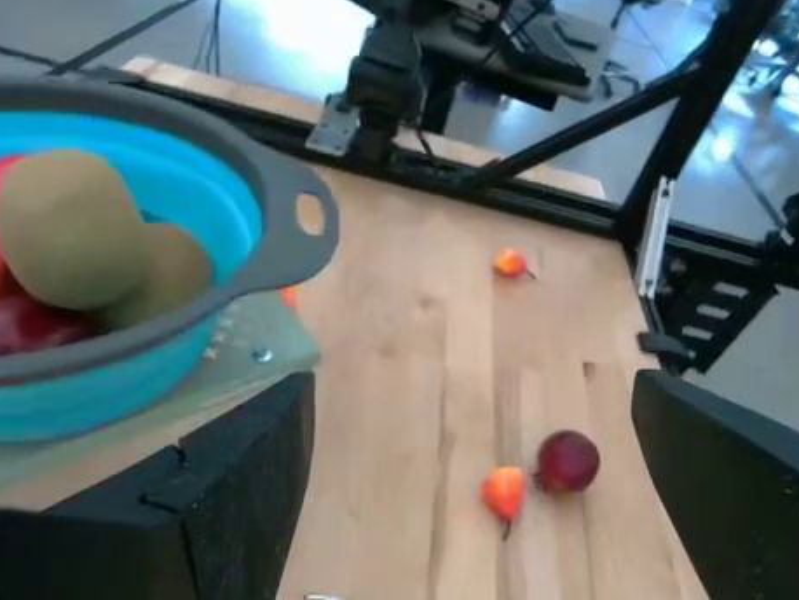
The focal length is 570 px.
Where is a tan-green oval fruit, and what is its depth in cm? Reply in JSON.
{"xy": [68, 222], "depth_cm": 19.1}
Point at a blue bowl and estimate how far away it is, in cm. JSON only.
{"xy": [40, 396], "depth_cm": 18.8}
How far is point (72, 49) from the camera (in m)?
2.72
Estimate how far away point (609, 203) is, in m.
0.81
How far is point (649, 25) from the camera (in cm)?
449.1
